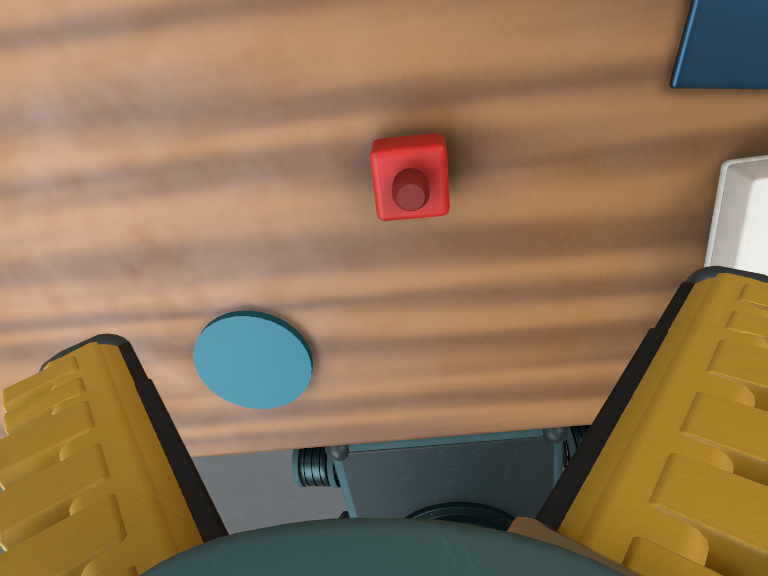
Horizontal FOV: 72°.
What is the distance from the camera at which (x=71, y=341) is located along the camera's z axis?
27.1cm

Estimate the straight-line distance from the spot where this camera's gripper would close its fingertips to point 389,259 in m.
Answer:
0.126

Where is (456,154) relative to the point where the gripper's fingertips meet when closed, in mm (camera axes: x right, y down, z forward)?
(26, -70, 97)

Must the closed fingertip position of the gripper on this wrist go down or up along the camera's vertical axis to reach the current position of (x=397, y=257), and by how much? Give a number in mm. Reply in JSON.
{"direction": "up", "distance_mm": 30}

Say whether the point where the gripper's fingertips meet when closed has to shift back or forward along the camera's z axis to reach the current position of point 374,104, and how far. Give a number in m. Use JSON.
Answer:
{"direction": "forward", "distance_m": 0.088}

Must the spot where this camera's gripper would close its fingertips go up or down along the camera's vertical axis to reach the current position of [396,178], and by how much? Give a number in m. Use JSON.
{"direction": "up", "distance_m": 0.056}

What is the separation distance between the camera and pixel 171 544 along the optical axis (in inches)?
2.59

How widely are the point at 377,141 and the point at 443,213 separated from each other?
3.8 cm

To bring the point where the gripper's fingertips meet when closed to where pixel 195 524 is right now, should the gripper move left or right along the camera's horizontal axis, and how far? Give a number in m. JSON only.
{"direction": "left", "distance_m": 0.028}

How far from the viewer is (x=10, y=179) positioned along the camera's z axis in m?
0.227

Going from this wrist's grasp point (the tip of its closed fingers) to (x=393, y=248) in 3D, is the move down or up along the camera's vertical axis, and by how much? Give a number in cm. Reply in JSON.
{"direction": "up", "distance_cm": 3.4}

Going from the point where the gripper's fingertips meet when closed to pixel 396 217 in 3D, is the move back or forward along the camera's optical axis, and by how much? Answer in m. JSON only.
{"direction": "forward", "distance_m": 0.091}

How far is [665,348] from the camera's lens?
0.276ft

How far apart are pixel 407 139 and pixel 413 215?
29 mm

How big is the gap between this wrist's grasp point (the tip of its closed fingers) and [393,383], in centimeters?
16.4

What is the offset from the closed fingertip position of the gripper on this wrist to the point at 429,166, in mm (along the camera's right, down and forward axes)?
(14, -61, 80)

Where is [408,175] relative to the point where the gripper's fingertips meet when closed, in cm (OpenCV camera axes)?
(0.5, -5.6, 7.3)

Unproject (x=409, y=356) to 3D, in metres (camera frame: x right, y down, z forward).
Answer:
(0.013, 0.035, 0.268)

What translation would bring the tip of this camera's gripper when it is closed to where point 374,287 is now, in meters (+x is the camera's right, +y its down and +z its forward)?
(-0.008, -0.016, 0.131)

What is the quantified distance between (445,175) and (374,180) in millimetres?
27
